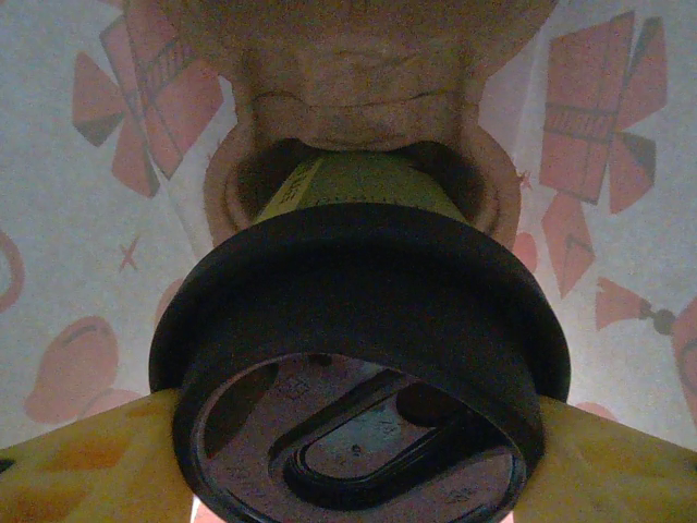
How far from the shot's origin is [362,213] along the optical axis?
7.6cm

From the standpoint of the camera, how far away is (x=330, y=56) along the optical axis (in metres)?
0.121

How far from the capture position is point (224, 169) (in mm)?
143

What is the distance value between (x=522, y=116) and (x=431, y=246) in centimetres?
10.6

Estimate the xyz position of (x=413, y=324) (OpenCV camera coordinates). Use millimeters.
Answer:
(10, 10, 66)

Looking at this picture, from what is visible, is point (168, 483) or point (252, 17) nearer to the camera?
point (168, 483)

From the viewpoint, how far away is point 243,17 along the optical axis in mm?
124

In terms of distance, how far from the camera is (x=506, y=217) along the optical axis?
6.03 inches

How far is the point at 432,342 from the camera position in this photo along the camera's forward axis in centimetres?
6.4

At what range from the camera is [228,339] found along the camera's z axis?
6.9 centimetres

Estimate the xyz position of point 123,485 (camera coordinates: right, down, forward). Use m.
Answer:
(-0.034, 0.034, 0.064)

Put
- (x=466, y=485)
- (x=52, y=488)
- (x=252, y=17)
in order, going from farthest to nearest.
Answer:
(x=252, y=17)
(x=466, y=485)
(x=52, y=488)

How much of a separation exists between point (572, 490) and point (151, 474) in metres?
0.068

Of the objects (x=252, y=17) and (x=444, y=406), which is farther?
(x=252, y=17)

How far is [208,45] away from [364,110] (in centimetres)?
5.0

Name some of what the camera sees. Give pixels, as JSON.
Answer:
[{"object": "takeout coffee", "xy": [359, 361]}]

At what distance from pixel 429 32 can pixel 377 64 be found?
17 mm

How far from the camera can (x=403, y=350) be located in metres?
0.062
